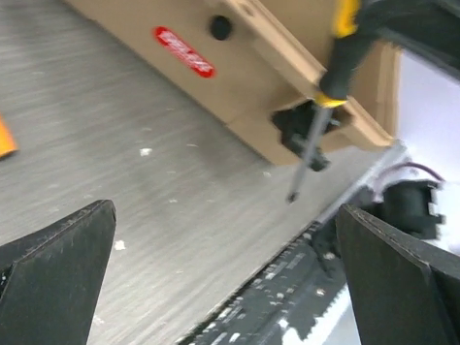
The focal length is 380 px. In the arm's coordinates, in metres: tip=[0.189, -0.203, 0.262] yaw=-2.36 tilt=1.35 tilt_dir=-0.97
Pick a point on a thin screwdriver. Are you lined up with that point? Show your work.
Thin screwdriver: pixel (351, 44)
Where the gripper would land if lowered vertically: (49, 273)
Offset right in the picture: about 0.046 m
Offset up in the picture: about 0.082 m
Picture right, in the arm's axes = (cos(yaw), sin(yaw)) = (cos(-2.36), sin(-2.36)) = (-0.710, -0.704)
Picture up, in the arm's axes = (-sin(yaw), cos(yaw)) = (0.704, -0.710)
Move = offset right * picture right + offset up * picture up = 0.046 * (-0.710, -0.704) + 0.082 * (0.704, -0.710) = (0.025, -0.091) m
Goal = tip + move = (0.189, -0.203) + (0.025, -0.091) = (0.214, -0.294) m
Length of the move = sqrt(0.025^2 + (-0.091)^2) = 0.094 m
Lined up (within 0.02 m)? 0.094 >= 0.02, so no
